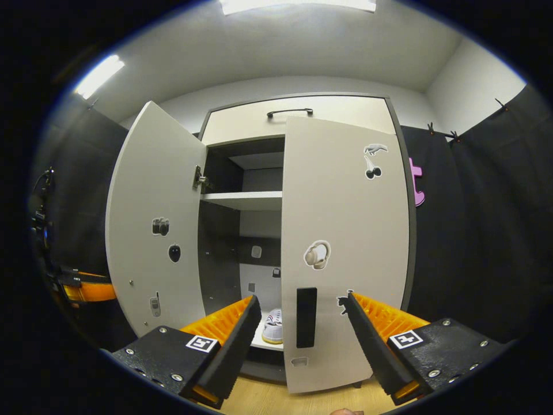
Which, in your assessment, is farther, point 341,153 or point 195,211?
point 195,211

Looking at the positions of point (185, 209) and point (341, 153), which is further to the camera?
point (185, 209)

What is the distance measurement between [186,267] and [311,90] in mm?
1960

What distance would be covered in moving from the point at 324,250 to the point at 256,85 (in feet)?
7.046

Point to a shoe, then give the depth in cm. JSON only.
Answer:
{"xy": [274, 326], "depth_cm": 44.3}

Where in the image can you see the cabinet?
(299,121)

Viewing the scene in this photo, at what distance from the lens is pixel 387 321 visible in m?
0.079

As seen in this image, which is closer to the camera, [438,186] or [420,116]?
[438,186]

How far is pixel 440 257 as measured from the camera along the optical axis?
597mm

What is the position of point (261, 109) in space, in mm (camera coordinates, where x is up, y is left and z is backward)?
(320, 51, -460)

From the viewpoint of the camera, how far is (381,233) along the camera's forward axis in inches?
12.21

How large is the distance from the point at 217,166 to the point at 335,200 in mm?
405

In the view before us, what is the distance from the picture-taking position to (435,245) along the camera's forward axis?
2.041ft

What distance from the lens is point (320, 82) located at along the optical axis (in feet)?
4.926

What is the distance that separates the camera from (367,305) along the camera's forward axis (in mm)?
112

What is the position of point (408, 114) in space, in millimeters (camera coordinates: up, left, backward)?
(1068, -1256, -1241)

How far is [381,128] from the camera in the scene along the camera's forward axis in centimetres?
36.4

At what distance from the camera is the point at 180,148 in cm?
37.5

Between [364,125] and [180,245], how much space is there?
0.557 metres
